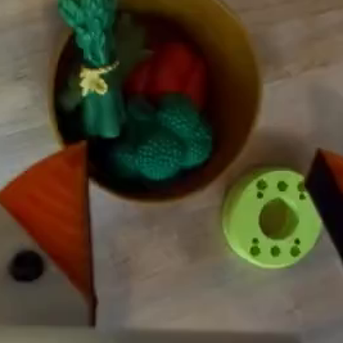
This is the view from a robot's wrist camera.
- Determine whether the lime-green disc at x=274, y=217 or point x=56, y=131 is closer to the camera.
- Point x=56, y=131
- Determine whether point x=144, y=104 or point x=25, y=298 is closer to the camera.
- Point x=25, y=298
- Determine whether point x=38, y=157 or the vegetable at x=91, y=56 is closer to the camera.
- The vegetable at x=91, y=56
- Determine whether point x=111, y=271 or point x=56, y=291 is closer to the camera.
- Point x=56, y=291
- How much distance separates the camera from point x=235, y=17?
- Approx. 325 millimeters
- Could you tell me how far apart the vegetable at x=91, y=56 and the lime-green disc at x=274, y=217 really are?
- Approx. 234 millimeters
